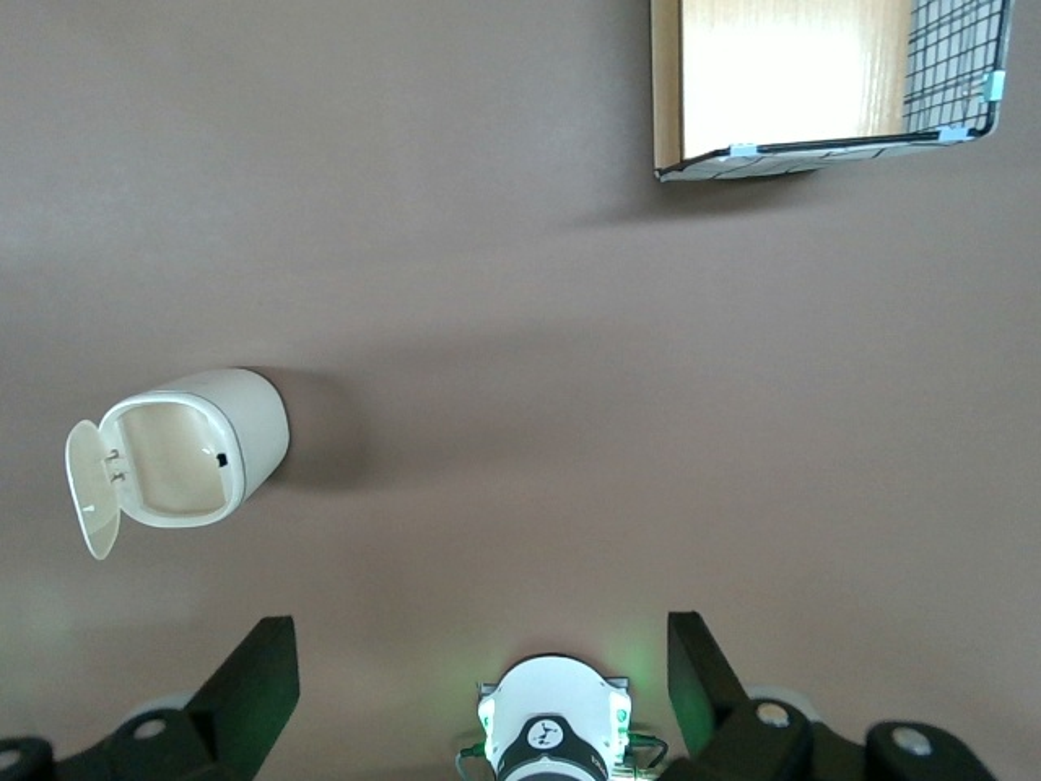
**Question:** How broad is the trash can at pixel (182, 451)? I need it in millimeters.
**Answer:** 133 mm

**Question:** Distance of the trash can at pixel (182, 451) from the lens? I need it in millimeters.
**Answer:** 586 mm

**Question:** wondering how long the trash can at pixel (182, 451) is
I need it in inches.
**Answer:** 8.3 in

